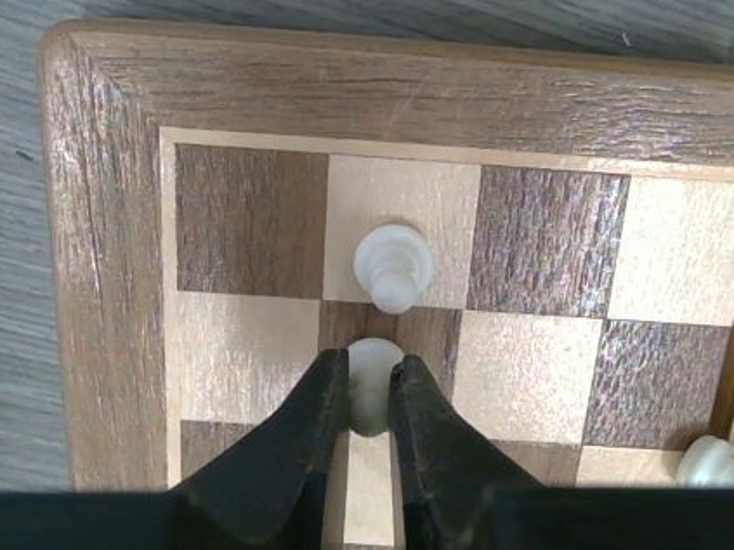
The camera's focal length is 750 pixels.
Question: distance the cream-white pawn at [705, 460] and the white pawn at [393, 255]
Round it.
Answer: My estimate is 3 inches.

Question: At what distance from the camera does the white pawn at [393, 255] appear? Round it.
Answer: It's 6 inches away.

